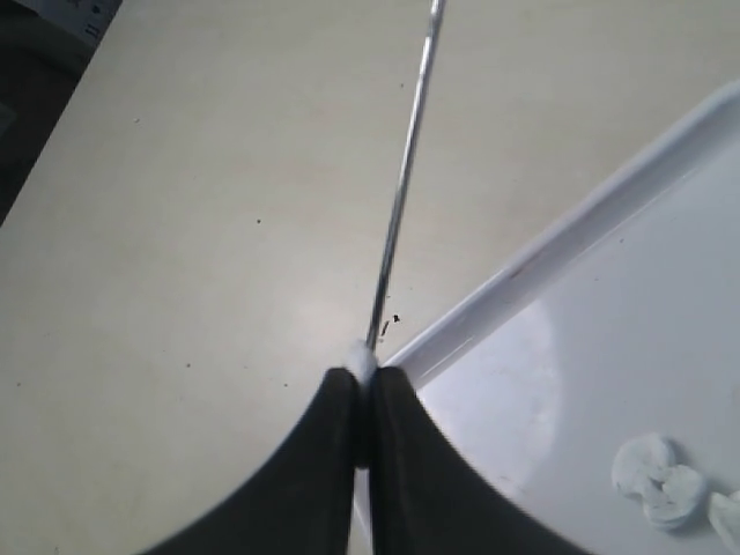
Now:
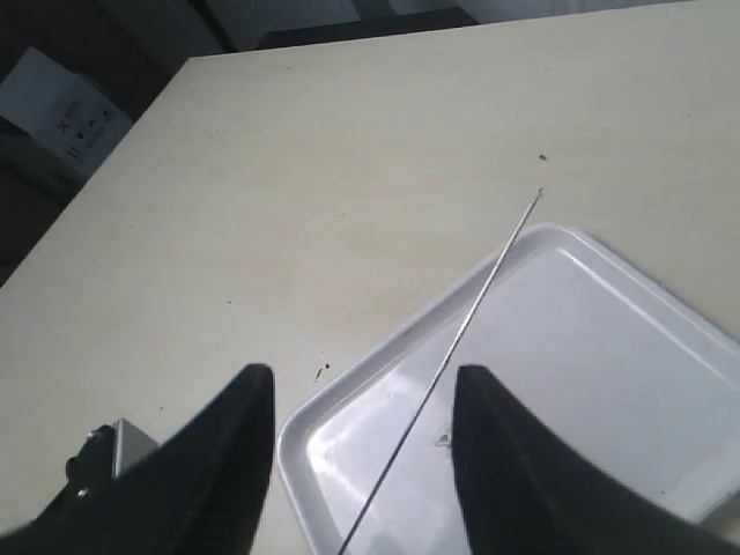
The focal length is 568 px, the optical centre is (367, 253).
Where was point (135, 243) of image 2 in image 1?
[144, 143]
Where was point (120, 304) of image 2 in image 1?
[135, 225]
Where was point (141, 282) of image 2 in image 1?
[155, 196]
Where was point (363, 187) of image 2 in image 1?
[428, 40]
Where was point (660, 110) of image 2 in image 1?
out of view
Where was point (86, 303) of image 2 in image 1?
[99, 223]
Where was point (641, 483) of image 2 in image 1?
out of view
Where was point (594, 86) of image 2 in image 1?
out of view
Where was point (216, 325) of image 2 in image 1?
[246, 254]
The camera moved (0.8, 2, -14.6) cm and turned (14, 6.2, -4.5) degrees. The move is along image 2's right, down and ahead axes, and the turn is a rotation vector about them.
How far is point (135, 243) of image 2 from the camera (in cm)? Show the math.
In image 1: (144, 143)
Lens distortion: small
Corrected for the turn = (144, 143) rotated by (-14, -6.2, 4.5) degrees = (79, 261)
Disparity in x = 79 - 135 = -56 px
Pixels from centre = 79 - 367 = -288 px
Depth = (focal length × move right - pixels from centre × move ahead) / disparity = (568 × 0.8 - (-288) × (-14.6)) / (-56) = (454.4 - 4204.8) / (-56) = -3750.4 / (-56) = 67.0 cm
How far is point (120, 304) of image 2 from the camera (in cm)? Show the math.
In image 1: (135, 225)
Lens distortion: small
Corrected for the turn = (135, 225) rotated by (-14, -6.2, 4.5) degrees = (53, 345)
Disparity in x = 53 - 120 = -67 px
Pixels from centre = 53 - 367 = -314 px
Depth = (focal length × move right - pixels from centre × move ahead) / disparity = (568 × 0.8 - (-314) × (-14.6)) / (-67) = (454.4 - 4584.4) / (-67) = -4130 / (-67) = 61.6 cm
